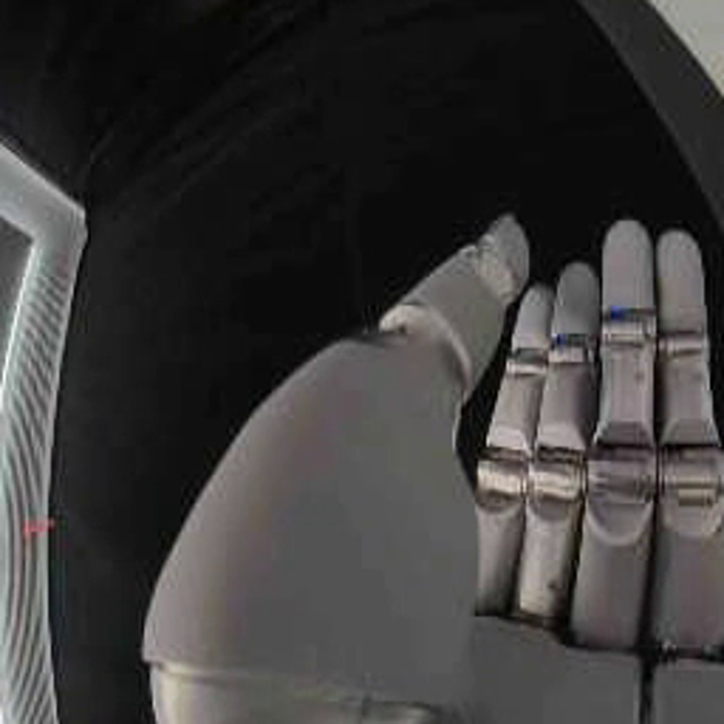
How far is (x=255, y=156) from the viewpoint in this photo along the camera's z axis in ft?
3.19

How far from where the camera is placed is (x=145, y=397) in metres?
0.96

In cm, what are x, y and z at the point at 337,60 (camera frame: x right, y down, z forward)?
(-8.7, -64.5, 92.3)

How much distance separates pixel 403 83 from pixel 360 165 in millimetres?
198

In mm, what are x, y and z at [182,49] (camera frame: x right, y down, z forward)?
(-650, -854, 1116)

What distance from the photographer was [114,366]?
1072mm

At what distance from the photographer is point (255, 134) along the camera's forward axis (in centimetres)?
100.2

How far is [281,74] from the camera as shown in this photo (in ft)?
3.36

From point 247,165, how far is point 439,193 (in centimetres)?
57.7

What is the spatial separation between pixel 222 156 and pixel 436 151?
0.68 m

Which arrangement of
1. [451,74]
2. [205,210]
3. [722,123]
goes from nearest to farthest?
[722,123], [451,74], [205,210]

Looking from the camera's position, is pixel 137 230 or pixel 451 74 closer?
pixel 451 74

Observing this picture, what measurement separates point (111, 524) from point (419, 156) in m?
1.07

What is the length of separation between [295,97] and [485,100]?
1.754 feet

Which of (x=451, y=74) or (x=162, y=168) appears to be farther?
(x=162, y=168)

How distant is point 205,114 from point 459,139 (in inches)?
36.75

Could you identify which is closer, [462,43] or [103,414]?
[462,43]

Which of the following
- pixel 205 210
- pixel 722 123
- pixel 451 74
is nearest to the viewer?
pixel 722 123

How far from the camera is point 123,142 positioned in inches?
51.27

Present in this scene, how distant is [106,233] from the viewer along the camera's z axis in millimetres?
1328

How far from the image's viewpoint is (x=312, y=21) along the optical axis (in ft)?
3.40

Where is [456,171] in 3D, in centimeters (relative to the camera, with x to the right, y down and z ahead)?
(16.8, -28.9, 66.8)

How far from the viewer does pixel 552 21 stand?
25.74 inches
